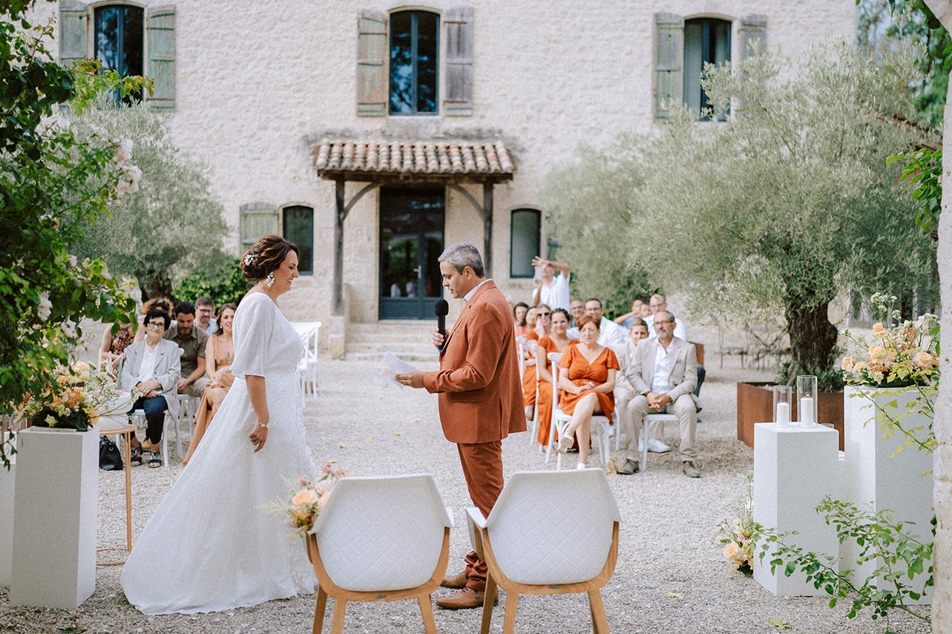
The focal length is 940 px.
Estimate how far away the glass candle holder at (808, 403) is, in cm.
460.5
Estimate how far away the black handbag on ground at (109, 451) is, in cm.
723.8
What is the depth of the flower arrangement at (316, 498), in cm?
316.4
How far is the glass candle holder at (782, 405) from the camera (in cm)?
462.5
